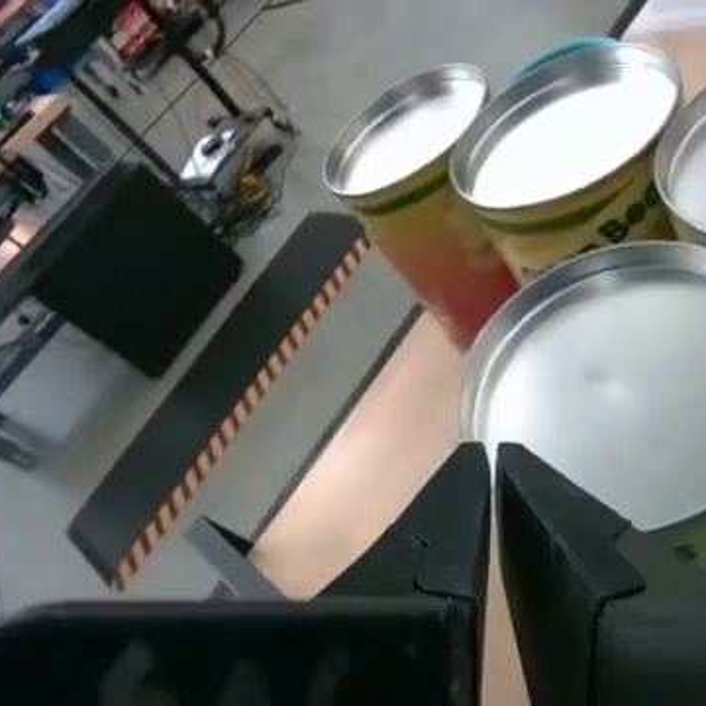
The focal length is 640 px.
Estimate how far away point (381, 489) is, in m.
0.256
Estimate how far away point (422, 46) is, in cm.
286.6
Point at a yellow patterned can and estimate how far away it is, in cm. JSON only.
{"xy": [552, 165], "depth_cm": 16.7}
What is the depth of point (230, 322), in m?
2.261
